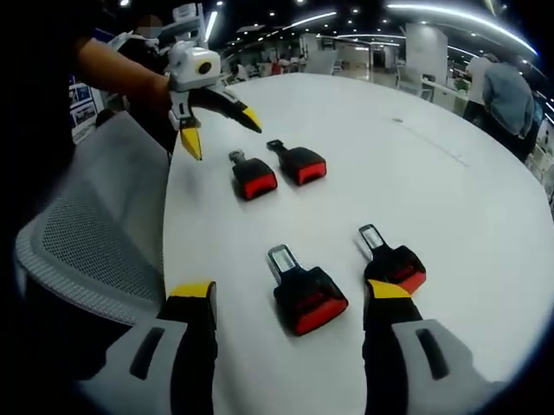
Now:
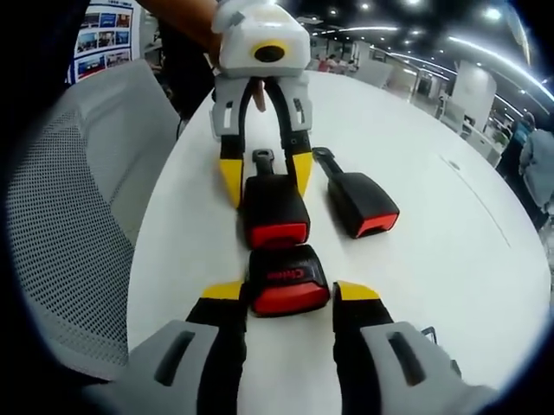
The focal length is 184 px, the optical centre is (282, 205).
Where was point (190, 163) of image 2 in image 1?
[186, 176]
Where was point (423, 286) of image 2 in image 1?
[362, 202]
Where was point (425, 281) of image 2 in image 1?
[363, 199]
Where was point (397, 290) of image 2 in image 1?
[338, 207]
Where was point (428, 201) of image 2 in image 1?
[364, 151]
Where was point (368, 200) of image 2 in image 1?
[301, 159]
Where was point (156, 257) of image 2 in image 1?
[179, 233]
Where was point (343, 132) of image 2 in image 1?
[291, 124]
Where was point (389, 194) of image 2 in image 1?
[327, 154]
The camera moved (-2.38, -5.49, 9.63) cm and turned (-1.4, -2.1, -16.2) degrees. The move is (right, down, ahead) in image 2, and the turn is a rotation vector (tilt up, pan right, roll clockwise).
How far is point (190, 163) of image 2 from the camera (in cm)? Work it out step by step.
In image 1: (186, 176)
Lens distortion: too large to triangulate
Estimated depth ≈ 23.1 cm
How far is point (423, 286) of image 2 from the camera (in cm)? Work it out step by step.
In image 1: (362, 202)
Lens distortion: too large to triangulate
Estimated depth ≈ 12.1 cm
